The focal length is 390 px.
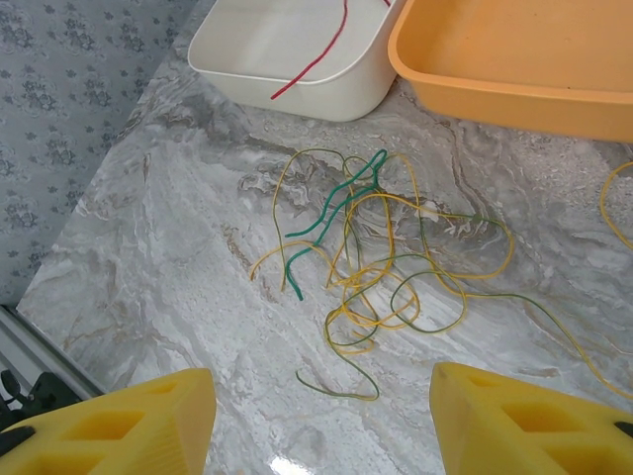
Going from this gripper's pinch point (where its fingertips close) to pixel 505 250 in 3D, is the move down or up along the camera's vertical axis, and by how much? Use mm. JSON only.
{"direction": "up", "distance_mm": 25}

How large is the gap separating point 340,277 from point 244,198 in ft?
0.521

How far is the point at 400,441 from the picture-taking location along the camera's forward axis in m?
0.280

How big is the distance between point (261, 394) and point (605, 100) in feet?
1.104

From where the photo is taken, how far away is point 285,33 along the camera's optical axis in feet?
1.698

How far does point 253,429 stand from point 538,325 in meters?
0.244

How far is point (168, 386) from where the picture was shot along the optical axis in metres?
0.080

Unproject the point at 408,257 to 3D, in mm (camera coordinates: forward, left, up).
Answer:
(329, -78, -17)

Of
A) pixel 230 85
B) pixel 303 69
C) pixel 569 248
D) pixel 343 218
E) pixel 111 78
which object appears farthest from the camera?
pixel 111 78

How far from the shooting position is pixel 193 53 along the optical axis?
46.1 cm

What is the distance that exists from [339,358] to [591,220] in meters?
0.219

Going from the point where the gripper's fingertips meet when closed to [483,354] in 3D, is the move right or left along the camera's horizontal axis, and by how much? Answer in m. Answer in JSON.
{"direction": "right", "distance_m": 0.118}

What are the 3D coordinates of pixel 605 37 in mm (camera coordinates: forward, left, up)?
(319, -240, 167)

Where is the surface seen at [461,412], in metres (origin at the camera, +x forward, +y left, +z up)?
(0.075, -0.028, -0.034)

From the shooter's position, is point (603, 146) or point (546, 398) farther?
point (603, 146)

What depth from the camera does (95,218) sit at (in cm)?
55.7

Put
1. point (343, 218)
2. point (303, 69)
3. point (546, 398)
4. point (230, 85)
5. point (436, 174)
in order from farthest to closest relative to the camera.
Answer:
point (303, 69)
point (230, 85)
point (343, 218)
point (436, 174)
point (546, 398)

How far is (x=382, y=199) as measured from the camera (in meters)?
0.359

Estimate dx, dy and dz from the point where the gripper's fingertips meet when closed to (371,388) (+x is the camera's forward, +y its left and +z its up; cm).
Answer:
(21.0, -4.1, -8.3)

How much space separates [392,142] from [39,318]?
1.713 ft

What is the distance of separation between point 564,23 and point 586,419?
1.295 feet

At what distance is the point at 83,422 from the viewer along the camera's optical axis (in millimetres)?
68

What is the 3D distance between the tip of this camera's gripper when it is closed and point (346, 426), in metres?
0.236

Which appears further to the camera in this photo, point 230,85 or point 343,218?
point 230,85

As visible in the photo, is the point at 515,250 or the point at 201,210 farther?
the point at 201,210

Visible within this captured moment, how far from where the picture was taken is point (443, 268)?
12.33 inches

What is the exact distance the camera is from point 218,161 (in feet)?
1.587
